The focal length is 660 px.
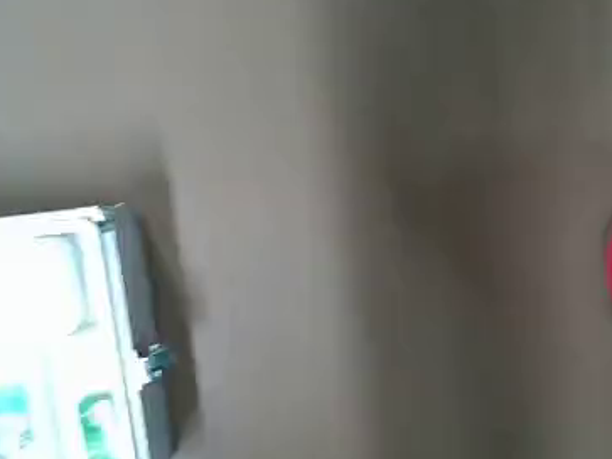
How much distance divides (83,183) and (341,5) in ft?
0.912

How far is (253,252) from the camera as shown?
60.6cm

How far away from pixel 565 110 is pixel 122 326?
43.7 cm

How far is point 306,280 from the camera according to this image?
2.006ft

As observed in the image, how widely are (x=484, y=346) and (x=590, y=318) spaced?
4.17 inches

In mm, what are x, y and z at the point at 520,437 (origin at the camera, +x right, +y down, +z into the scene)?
(212, 206, 636)

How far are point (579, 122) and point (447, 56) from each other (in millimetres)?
136

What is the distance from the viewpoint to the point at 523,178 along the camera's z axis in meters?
0.620

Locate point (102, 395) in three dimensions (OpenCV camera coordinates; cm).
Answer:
(-16.4, 13.3, 50.7)

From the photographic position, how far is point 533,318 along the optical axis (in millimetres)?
629

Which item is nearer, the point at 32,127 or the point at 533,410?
the point at 32,127

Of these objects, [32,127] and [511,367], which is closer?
[32,127]

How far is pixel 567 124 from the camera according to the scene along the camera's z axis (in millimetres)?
619

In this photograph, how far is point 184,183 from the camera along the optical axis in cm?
59.8

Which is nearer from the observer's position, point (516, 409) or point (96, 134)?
point (96, 134)

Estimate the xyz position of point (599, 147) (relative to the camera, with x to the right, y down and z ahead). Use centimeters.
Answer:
(27.0, -7.4, 62.3)

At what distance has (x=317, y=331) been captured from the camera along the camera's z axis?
615 millimetres

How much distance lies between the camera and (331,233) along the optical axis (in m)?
0.610

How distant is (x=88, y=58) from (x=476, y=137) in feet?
1.161

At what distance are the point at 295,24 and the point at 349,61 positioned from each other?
2.26 inches

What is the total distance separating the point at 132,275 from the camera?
0.532 metres
